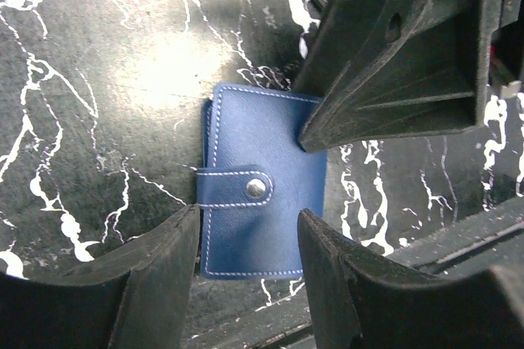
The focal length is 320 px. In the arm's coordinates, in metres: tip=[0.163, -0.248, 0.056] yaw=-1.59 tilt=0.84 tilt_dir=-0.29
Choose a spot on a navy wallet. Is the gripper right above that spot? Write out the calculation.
Navy wallet: at (260, 177)
Where the gripper would land: (237, 208)
Offset right in the picture ≈ 0.012 m
Offset up in the picture ≈ 0.016 m
Picture right, in the arm's axes = (cos(yaw), sin(yaw)) = (cos(-1.59), sin(-1.59)) = (-0.019, -1.000)
Picture up, in the arm's axes = (-sin(yaw), cos(yaw)) = (1.000, -0.019)
Move = offset right × picture right + offset up × picture up = 0.012 × (-0.019, -1.000) + 0.016 × (1.000, -0.019) = (0.016, -0.012) m
New position = tip + move = (0.163, -0.248) + (0.016, -0.012) = (0.179, -0.260) m
Length of the move = √(0.016² + (-0.012)²) = 0.02000 m
Lined up (within 0.02 m)? 0.02000 ≥ 0.02, so no
